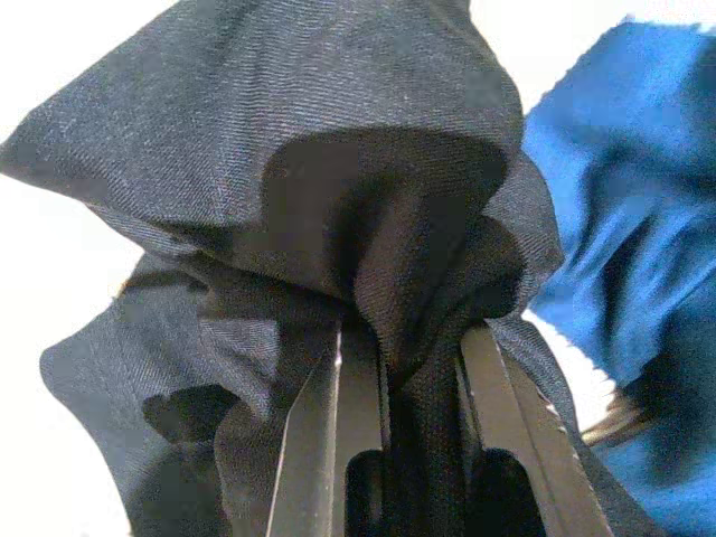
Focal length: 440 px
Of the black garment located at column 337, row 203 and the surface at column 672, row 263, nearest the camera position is the black garment located at column 337, row 203.
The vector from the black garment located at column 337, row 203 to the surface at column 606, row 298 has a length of 4.4 in.
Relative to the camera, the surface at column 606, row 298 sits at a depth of 5.9 in.
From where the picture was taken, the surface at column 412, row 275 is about 3.3 in away.
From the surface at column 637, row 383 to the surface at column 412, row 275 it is 4.8 in.
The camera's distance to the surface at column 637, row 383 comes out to 6.2 in.
